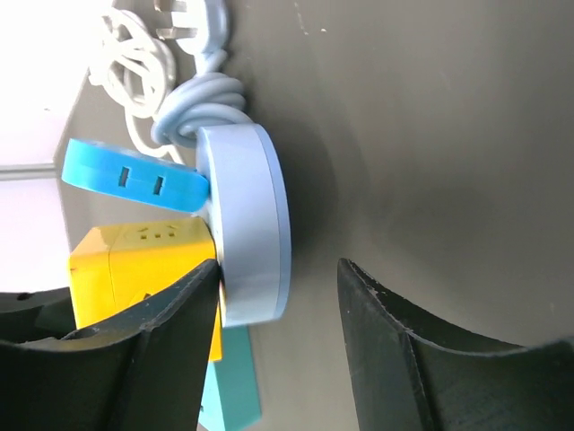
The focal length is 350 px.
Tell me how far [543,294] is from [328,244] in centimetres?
9.4

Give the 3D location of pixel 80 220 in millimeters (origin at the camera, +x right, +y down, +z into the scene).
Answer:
(-411, 4, 693)

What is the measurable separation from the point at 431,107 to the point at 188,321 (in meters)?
0.11

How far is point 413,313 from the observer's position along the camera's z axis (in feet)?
0.29

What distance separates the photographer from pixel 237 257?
139 millimetres

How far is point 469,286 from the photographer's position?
0.428 ft

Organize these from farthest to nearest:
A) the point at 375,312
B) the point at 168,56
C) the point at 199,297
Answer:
the point at 168,56
the point at 199,297
the point at 375,312

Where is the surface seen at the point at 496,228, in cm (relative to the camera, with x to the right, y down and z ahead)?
(7.3, 0.3, 12.1)

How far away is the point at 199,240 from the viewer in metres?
0.16

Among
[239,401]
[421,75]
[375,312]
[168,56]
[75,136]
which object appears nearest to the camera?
[375,312]

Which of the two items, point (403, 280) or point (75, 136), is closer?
point (403, 280)

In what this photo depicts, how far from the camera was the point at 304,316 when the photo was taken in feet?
0.68

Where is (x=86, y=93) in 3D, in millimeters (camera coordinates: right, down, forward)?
(-299, -186, 520)

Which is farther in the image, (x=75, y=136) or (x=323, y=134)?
(x=75, y=136)

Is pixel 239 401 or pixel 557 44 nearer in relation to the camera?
pixel 557 44

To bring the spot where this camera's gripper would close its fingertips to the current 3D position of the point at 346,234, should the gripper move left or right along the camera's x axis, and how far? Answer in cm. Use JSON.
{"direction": "right", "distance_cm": 3.3}

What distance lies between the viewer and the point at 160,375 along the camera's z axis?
7.7cm

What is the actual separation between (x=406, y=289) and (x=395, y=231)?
0.03 meters

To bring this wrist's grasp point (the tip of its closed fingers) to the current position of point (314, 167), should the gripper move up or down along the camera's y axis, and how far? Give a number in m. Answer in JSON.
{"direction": "up", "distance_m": 0.047}

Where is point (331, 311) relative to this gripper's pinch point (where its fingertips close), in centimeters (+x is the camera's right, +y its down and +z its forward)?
(2.7, 2.9, 3.9)

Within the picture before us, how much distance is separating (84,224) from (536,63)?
720mm

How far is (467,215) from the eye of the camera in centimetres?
12.8

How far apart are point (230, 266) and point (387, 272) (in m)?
0.07

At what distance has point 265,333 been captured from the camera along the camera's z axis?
23.9 centimetres

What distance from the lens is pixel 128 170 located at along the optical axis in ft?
0.45

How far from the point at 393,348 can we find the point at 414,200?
8.1 centimetres

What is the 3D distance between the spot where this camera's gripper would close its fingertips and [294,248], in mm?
56
